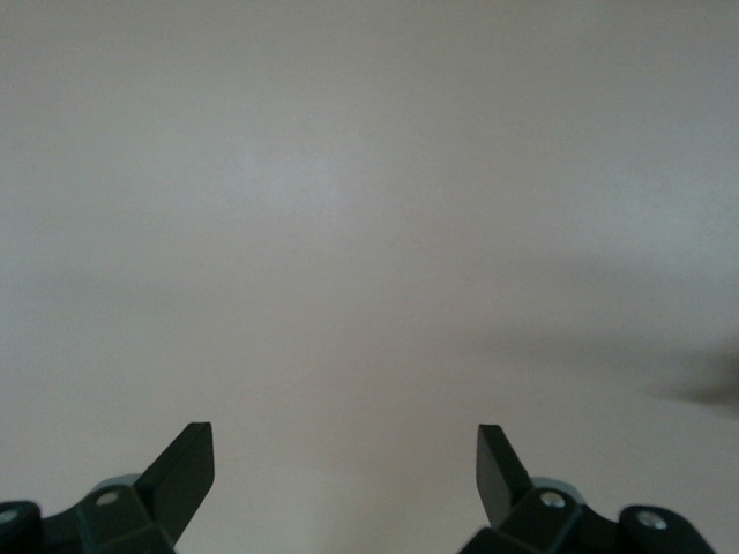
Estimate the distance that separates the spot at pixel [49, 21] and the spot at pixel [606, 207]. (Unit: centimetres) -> 75.7 cm
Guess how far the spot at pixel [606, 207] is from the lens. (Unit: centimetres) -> 53.1 cm
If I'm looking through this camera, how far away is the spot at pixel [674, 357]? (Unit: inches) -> 21.4 in
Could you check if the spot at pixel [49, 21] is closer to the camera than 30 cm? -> no
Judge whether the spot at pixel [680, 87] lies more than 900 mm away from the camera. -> no
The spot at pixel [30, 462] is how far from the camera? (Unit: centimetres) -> 69.0 cm
